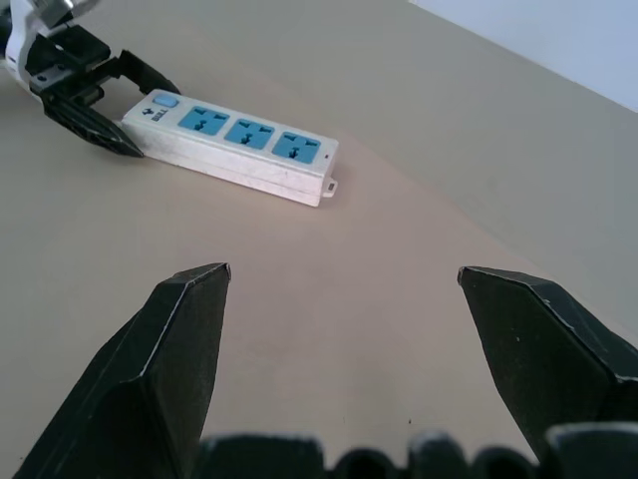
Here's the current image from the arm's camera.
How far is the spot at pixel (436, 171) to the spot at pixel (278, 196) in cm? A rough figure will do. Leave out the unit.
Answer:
17
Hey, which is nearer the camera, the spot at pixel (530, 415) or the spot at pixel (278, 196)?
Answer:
spot at pixel (530, 415)
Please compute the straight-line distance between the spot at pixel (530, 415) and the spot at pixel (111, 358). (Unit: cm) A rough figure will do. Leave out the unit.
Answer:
8
